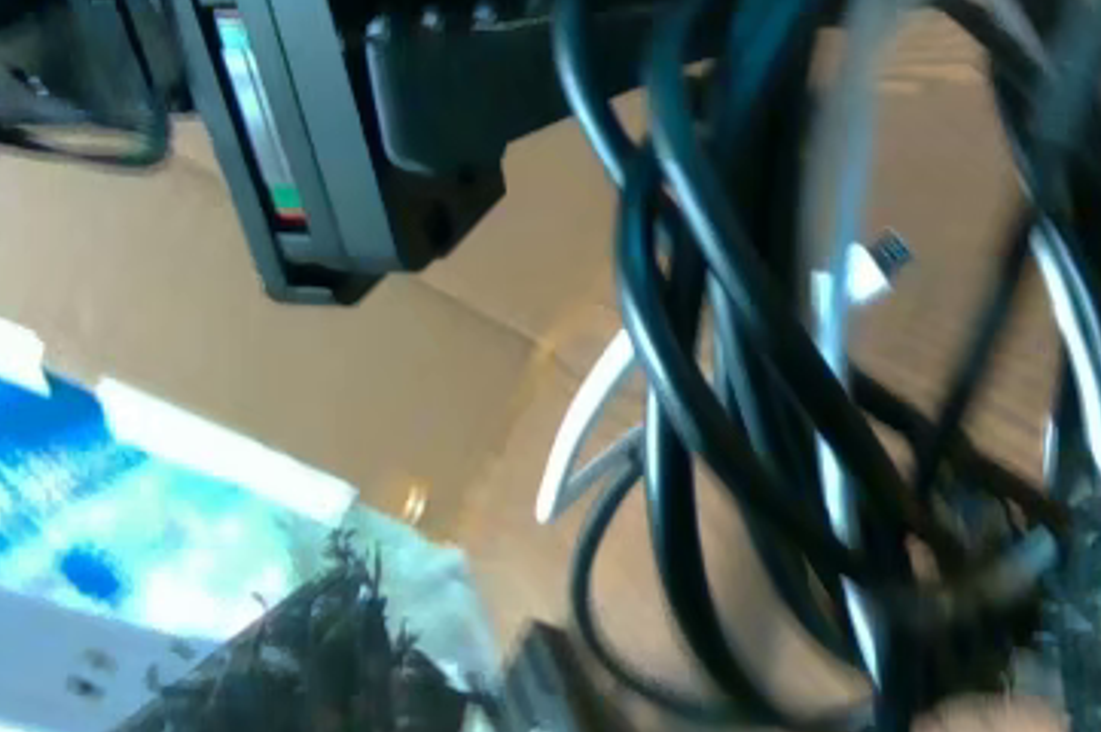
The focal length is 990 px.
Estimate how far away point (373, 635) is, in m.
0.09
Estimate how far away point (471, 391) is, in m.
0.96
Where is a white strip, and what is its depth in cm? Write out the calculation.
Location: (157, 425)
Edges: (100, 402), (346, 509)
Size in the image = √((346 - 100)² + (509 - 402)²) = 268 px
True size ≈ 23.2 cm
Distance from the camera = focal length · true size / size in the image = 990 · 23.2 / 268 = 85.7 cm
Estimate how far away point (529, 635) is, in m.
0.61
